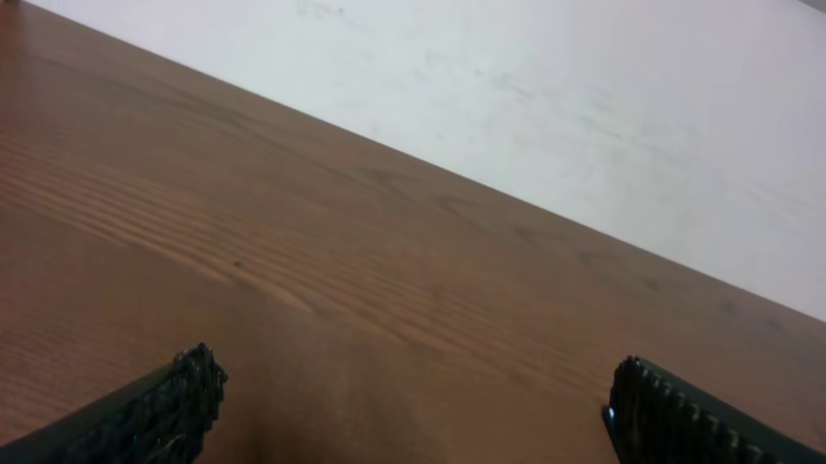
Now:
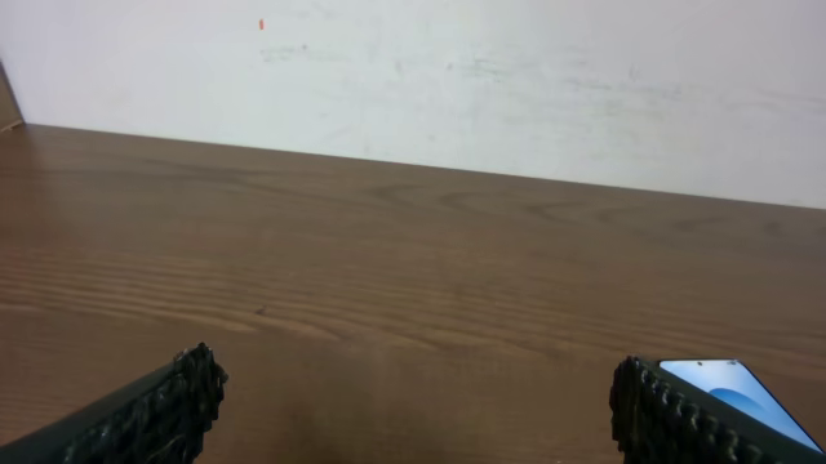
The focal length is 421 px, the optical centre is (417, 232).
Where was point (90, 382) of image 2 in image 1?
[44, 293]
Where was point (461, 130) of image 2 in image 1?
[471, 138]
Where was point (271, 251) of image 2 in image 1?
[260, 206]
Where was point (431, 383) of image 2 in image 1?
[395, 377]
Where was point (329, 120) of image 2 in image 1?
[345, 91]
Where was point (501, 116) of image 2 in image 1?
[512, 135]
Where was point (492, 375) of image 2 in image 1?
[454, 383]
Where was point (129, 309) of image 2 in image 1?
[100, 227]
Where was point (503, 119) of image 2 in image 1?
[514, 138]
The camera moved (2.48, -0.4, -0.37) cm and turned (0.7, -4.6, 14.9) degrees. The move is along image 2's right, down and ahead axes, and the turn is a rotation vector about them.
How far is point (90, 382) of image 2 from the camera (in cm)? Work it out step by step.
In image 1: (44, 293)
Lens distortion: small
Corrected for the turn = (44, 293) rotated by (-0.7, 4.6, -14.9) degrees = (126, 379)
Disparity in x = 126 − 90 = 36 px
Pixels from centre = 126 − 417 = -291 px
Depth = (focal length × move right − pixels from centre × move ahead) ÷ disparity = (421 × 2.48 − (-291) × (-0.37)) ÷ 36 = (1044.08 − 107.67) ÷ 36 = 936.41 ÷ 36 = 26.0 cm
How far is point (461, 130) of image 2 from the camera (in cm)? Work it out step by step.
In image 1: (471, 138)
Lens distortion: small
Corrected for the turn = (471, 138) rotated by (-0.7, 4.6, -14.9) degrees = (479, 127)
Disparity in x = 479 − 461 = 18 px
Pixels from centre = 479 − 417 = 62 px
Depth = (focal length × move right − pixels from centre × move ahead) ÷ disparity = (421 × 2.48 − 62 × (-0.37)) ÷ 18 = (1044.08 − (-22.94)) ÷ 18 = 1067.02 ÷ 18 = 59.3 cm
